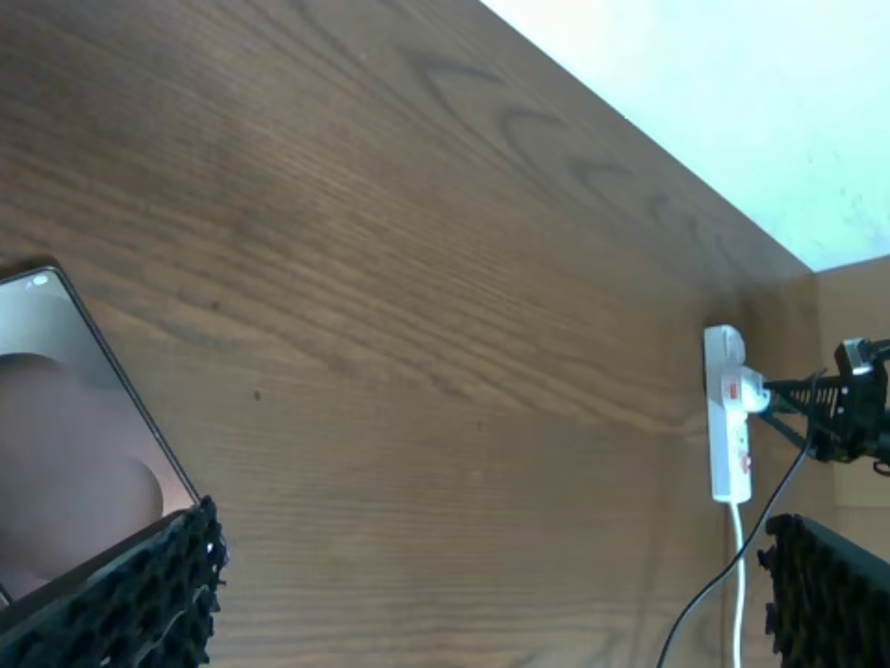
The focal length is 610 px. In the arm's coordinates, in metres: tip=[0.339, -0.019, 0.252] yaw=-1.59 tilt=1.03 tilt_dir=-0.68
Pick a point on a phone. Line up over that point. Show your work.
Phone: at (47, 464)
Spot straight below the gripper: (93, 520)
Gap right in the picture: about -0.021 m
Gap up in the picture: about 0.023 m
Picture right, in the arm's axes = (cos(yaw), sin(yaw)) = (cos(-1.59), sin(-1.59)) = (-0.019, -1.000)
Picture up, in the arm's axes = (-sin(yaw), cos(yaw)) = (1.000, -0.019)
Move = gap right * picture right + gap up * picture up = -0.021 * (-0.019, -1.000) + 0.023 * (1.000, -0.019) = (0.023, 0.021) m
New position = tip + move = (0.339, -0.019) + (0.023, 0.021) = (0.362, 0.002) m
Length of the move = sqrt(0.023^2 + 0.021^2) = 0.031 m
Lined up before moving (within 0.02 m)? 0.031 >= 0.02, so no
